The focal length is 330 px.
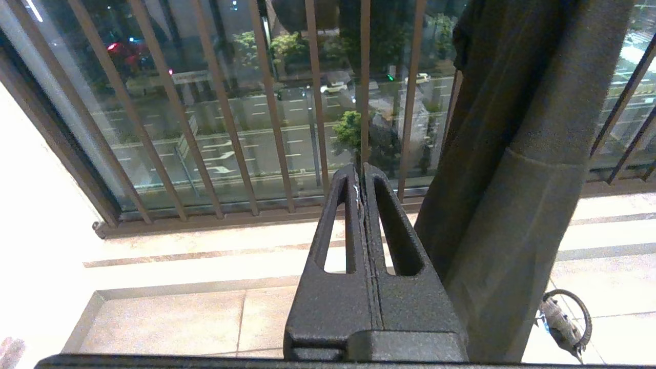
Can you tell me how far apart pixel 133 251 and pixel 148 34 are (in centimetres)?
74.0

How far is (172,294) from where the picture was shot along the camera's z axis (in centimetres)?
131.1

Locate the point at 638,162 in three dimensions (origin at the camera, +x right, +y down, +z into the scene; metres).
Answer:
(1.063, -0.086, 1.132)

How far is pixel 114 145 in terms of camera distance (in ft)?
3.309

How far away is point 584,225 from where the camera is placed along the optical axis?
1.193 m

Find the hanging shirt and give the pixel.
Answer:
[513, 154]

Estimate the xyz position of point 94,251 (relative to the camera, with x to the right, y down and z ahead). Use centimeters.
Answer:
(-81.9, 22.4, 116.8)

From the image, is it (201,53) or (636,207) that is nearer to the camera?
(201,53)

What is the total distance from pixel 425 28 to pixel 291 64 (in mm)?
336

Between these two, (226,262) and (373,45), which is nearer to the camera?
(373,45)

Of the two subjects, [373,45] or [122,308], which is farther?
[122,308]

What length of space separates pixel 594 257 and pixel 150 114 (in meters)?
1.620

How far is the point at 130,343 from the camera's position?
3.918 feet

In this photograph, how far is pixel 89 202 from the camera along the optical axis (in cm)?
112.0

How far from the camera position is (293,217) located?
1156 millimetres

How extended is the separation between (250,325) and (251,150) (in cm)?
64.1

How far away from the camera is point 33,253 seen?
1003 mm

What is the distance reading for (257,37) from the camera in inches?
31.05
